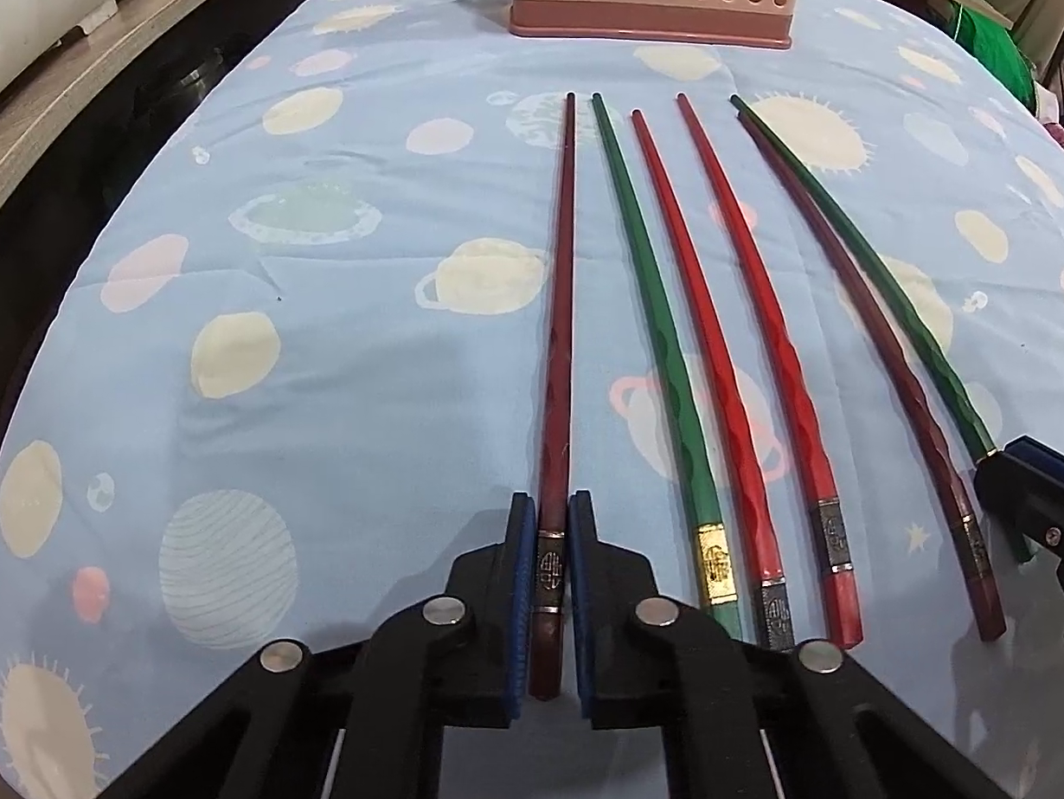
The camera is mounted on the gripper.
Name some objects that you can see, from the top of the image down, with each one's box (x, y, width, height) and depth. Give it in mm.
red chopstick: [676, 93, 187, 555]; 129 mm
red chopstick: [529, 93, 46, 607]; 109 mm
red chopstick: [631, 110, 163, 540]; 121 mm
red chopstick: [739, 113, 268, 529]; 117 mm

